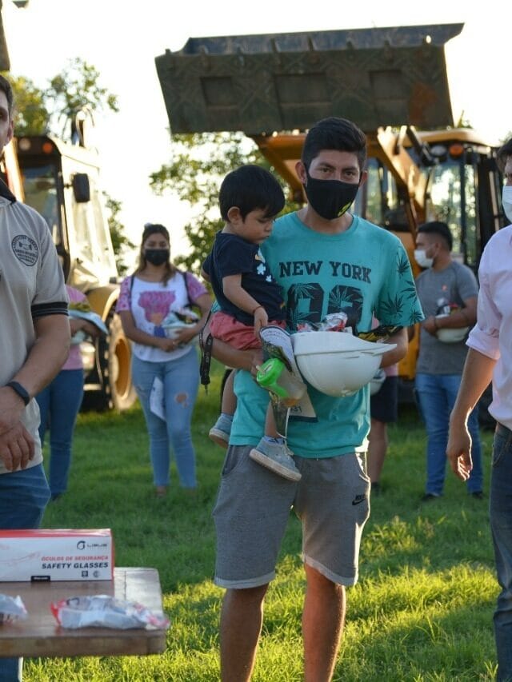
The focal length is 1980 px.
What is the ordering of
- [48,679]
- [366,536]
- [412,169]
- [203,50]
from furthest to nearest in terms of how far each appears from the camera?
[412,169]
[203,50]
[366,536]
[48,679]

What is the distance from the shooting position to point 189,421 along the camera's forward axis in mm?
14194

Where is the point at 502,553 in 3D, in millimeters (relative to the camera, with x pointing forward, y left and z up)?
(6501, -808, -699)

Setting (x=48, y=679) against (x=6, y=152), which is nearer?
(x=48, y=679)

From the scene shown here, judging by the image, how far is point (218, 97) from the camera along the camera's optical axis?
17585 mm

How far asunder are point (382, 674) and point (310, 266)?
218 centimetres

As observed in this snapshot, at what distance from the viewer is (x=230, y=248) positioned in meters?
6.48

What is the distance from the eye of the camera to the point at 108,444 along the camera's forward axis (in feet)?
67.9

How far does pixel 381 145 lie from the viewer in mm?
18777

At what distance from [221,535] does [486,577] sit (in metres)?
4.18

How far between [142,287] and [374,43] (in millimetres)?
3503

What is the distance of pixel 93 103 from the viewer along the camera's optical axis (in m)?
61.6

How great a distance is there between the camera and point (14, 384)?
5.47m

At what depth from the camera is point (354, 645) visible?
8.54 m

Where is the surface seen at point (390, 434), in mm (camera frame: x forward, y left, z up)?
(21134, -1439, -999)

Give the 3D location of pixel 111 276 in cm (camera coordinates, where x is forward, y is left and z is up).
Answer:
(2543, 185, 83)

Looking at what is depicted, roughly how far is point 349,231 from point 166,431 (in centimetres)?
805

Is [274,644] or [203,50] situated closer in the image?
[274,644]

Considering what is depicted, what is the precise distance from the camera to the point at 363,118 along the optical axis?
17.4 meters

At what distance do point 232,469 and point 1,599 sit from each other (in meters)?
2.48

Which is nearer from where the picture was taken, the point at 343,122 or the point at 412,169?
the point at 343,122

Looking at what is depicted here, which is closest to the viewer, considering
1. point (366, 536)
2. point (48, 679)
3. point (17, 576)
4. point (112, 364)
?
point (17, 576)

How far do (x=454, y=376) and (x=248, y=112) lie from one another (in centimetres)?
430
